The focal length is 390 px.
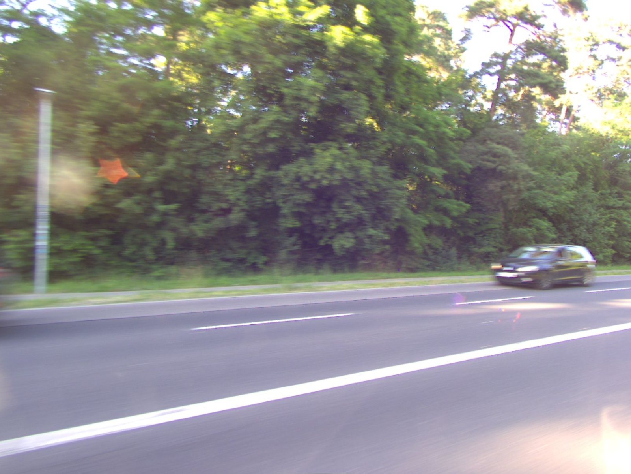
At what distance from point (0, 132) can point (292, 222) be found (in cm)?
1069

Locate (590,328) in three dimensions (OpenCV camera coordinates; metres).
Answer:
(4.92, 1.57, 6.82)

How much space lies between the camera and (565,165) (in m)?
28.0

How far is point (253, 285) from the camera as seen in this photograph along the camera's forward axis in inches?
526

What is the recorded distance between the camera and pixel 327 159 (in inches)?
554

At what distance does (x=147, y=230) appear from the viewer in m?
15.3

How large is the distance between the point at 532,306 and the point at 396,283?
4683mm

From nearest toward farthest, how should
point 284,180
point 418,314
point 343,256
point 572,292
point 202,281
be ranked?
point 418,314 → point 572,292 → point 202,281 → point 284,180 → point 343,256

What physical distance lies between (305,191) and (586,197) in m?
24.3

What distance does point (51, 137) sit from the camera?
13.4 meters

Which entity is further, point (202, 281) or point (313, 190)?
point (313, 190)

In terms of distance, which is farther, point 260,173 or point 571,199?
point 571,199

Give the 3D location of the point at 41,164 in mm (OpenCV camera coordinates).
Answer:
(-8796, -2223, 12676)

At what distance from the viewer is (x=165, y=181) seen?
15.1 m

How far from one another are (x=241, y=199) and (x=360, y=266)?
6829 mm

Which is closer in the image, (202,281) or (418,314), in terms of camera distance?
(418,314)

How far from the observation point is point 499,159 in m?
21.1

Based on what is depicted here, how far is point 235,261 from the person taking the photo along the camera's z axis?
1635cm

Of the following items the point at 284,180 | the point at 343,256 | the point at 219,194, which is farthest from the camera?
the point at 343,256

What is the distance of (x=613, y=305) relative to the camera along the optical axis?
30.6ft

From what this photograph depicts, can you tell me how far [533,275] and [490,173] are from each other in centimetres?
1277

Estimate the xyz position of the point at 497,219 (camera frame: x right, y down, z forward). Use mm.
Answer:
(11157, -1052, 23540)

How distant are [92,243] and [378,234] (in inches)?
435
